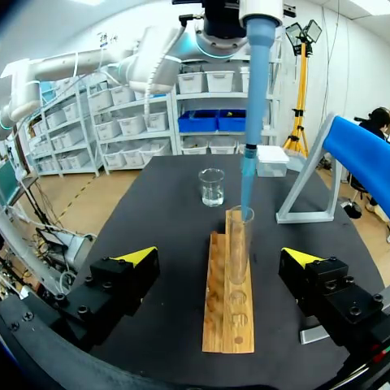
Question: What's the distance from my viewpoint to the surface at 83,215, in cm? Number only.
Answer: 168.2

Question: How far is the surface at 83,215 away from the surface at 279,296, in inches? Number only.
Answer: 80.7

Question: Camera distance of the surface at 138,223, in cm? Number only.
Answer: 43.2

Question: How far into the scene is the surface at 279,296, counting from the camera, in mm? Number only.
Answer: 236

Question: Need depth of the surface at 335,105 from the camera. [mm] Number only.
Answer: 1598

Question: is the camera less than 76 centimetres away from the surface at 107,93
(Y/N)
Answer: N.

